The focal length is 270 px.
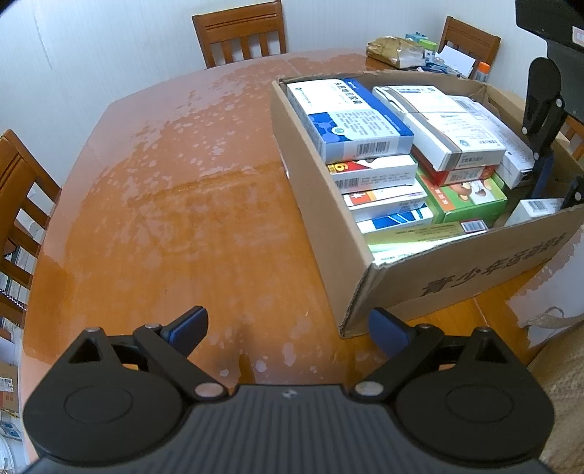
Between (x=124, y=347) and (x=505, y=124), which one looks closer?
(x=124, y=347)

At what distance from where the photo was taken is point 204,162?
0.310 m

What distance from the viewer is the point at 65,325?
19.6 centimetres

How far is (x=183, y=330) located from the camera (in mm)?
102

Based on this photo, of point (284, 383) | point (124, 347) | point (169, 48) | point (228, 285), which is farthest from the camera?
point (169, 48)

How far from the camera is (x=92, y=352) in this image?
0.070 m

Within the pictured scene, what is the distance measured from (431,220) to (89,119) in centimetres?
138.6

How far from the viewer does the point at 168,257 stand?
23.4cm

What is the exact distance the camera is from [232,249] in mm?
235

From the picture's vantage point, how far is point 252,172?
0.958 ft

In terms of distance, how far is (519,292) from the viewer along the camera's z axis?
0.188 metres

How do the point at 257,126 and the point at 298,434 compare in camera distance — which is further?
the point at 257,126

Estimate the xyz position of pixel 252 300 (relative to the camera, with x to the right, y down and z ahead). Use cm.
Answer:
(-2.8, 4.0, 20.6)

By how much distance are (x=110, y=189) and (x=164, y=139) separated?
0.112 m

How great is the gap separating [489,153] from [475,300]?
0.406 feet

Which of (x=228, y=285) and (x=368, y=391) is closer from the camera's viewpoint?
(x=368, y=391)

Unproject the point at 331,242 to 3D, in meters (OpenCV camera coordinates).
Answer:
(0.022, -0.003, 0.141)

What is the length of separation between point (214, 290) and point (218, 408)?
16.8 cm

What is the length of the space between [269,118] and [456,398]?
0.390 meters

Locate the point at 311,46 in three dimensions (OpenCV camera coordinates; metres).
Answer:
(0.093, -0.880, 0.953)

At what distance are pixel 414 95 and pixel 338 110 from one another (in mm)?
101

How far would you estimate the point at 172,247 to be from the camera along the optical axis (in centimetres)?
24.1

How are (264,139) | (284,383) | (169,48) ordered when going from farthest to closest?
(169,48)
(264,139)
(284,383)
